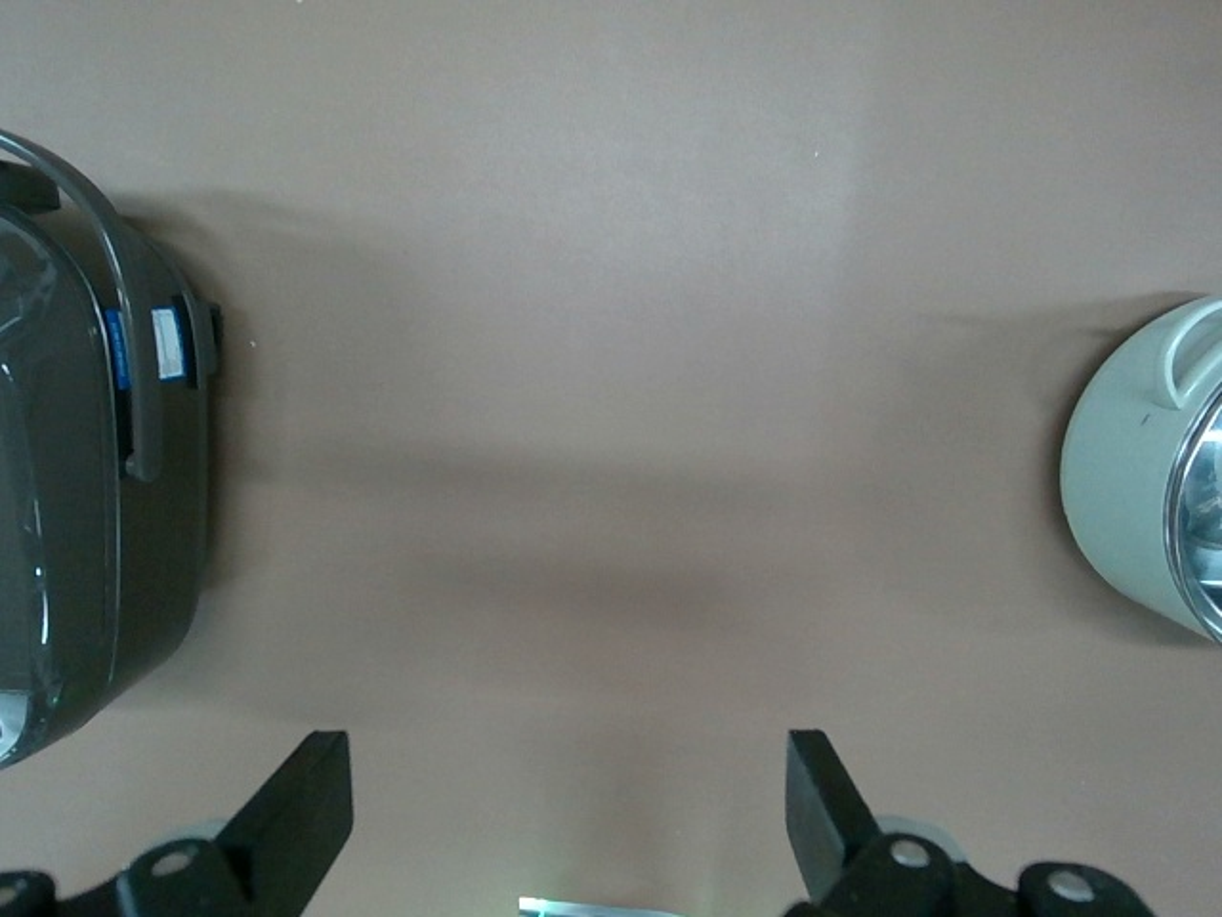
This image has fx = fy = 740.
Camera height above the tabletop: 22.2 in.
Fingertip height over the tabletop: 16.4 in.
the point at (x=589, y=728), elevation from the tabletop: 0.0 in.
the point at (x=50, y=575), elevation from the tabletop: 7.0 in.
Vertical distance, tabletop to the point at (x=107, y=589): 5.9 in.
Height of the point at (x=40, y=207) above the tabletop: 4.8 in.
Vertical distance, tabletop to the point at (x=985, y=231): 0.0 in.
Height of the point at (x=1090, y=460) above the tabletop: 2.0 in.
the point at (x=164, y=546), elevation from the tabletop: 4.0 in.
